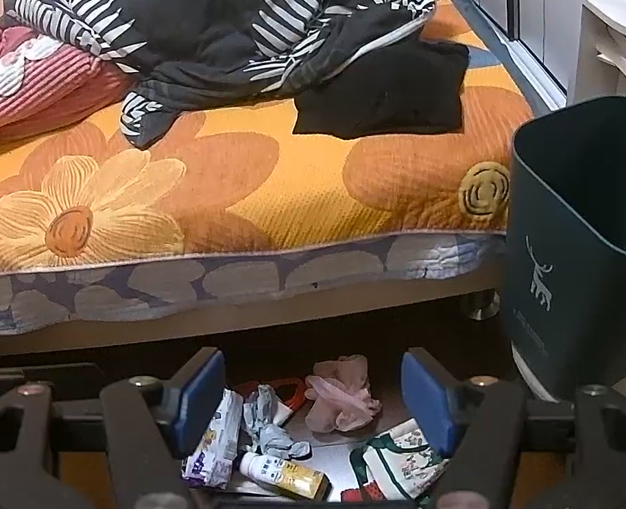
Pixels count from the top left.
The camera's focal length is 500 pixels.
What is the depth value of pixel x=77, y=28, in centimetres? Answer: 74.3 cm
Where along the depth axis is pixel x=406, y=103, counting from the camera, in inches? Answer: 24.1 in
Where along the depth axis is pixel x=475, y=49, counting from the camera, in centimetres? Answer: 72.7 cm
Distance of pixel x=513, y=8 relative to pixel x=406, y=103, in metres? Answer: 0.953 m
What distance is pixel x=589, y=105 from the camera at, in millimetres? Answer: 508 mm
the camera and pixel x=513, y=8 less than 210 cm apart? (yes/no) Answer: yes
